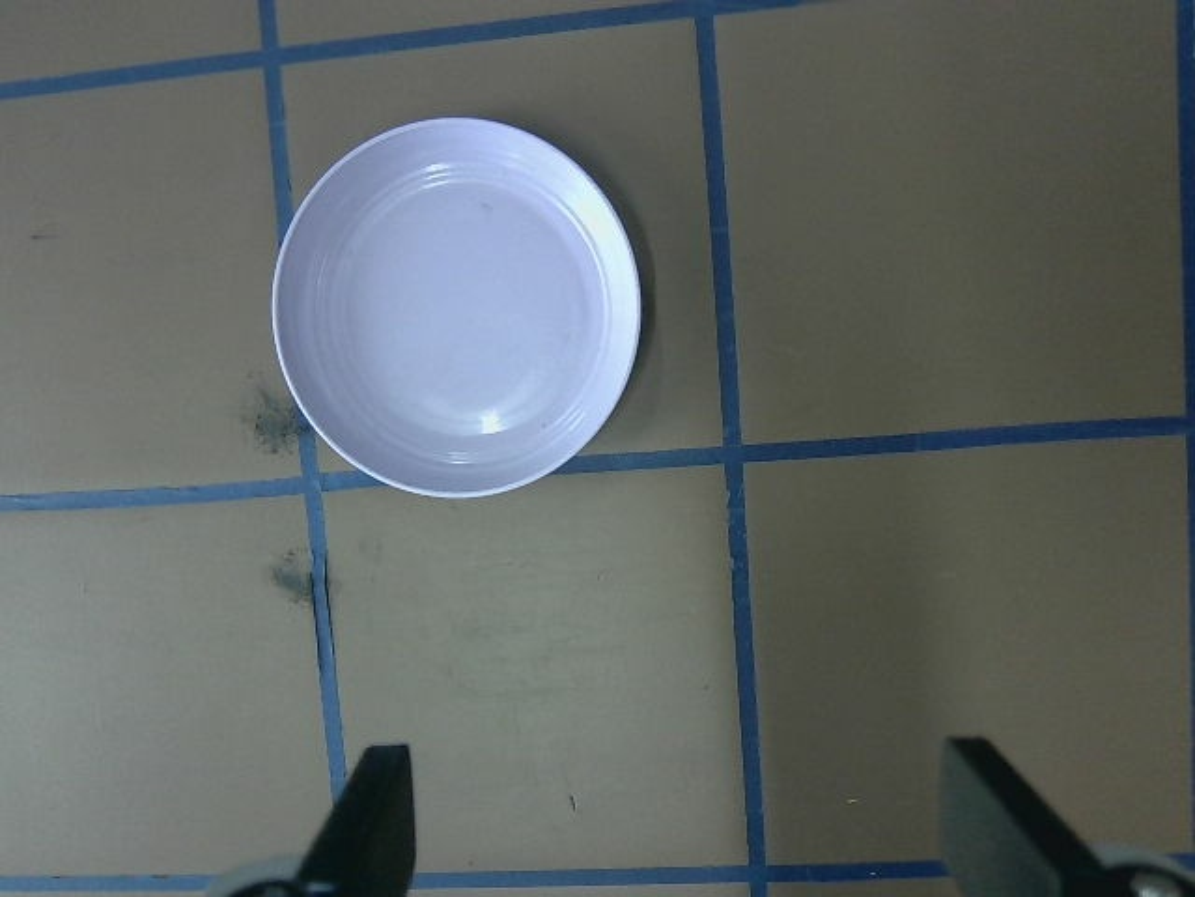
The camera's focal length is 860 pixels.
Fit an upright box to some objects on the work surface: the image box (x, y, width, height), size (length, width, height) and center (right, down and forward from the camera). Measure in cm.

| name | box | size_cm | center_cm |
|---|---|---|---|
| white plate | [273, 118, 367, 379] | [19.3, 19.1, 2.3] | [-7.5, -7.5, 47.1] |

